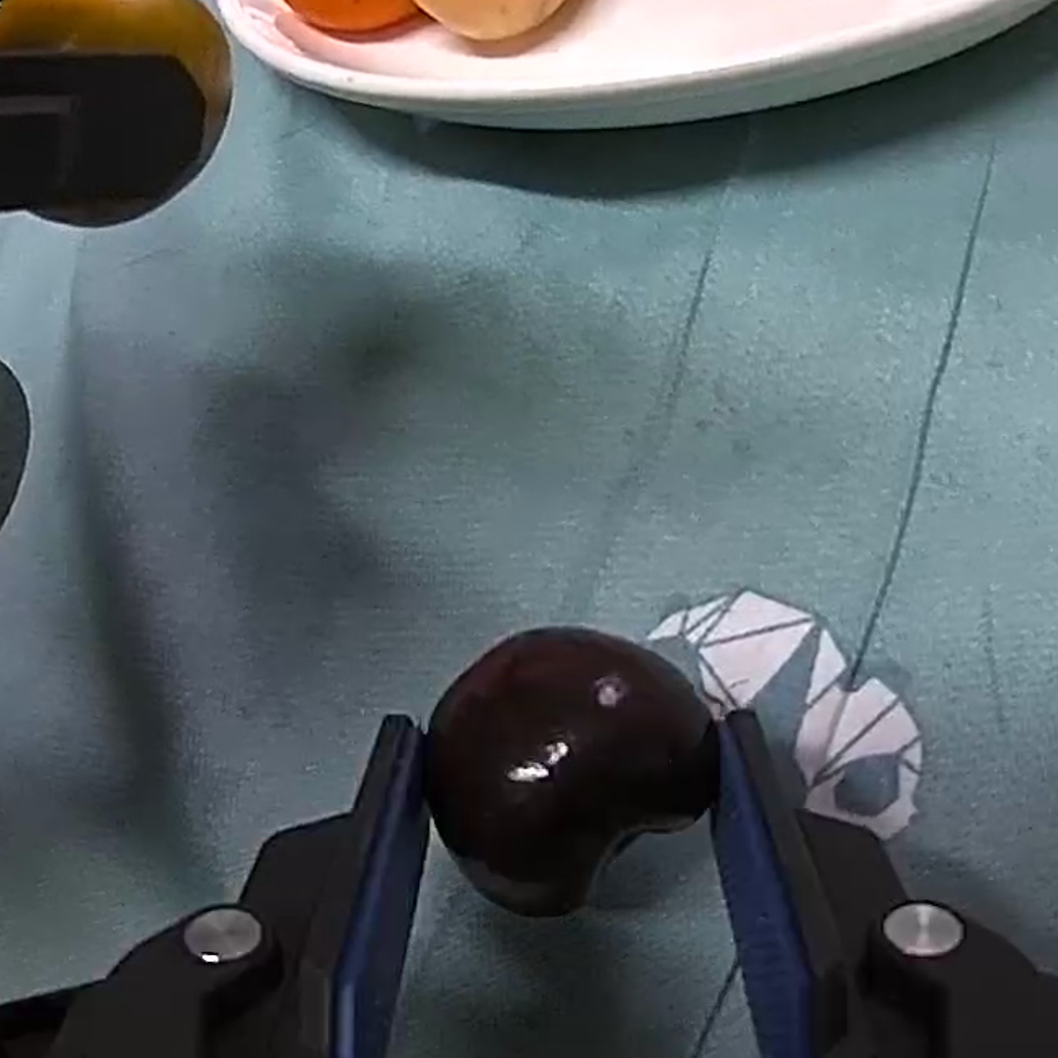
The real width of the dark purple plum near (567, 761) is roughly 1.4 inches.
